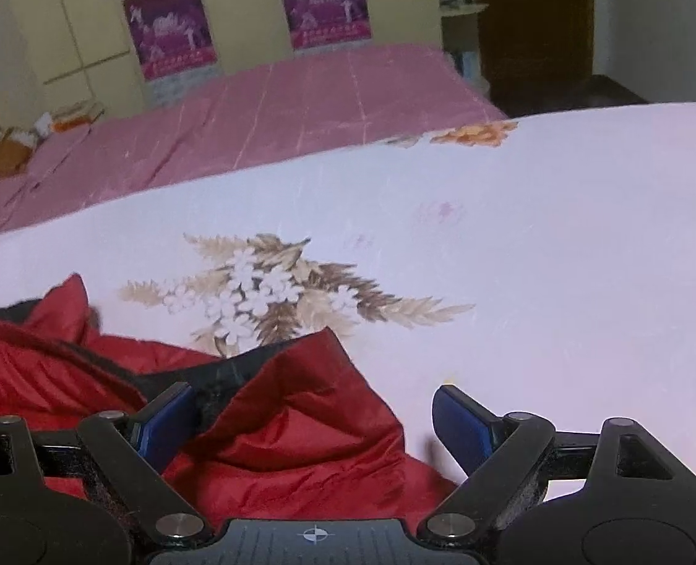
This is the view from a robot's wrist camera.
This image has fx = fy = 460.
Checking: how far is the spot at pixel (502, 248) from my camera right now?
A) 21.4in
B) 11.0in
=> B)
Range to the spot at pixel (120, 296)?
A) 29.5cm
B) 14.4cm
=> A)
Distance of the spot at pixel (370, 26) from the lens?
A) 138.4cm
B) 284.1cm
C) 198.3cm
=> C)
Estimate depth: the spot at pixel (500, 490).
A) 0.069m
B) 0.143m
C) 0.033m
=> A)
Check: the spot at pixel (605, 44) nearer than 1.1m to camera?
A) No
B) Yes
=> A)
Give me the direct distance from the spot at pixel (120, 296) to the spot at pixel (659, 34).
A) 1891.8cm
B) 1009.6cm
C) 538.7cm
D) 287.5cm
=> D)
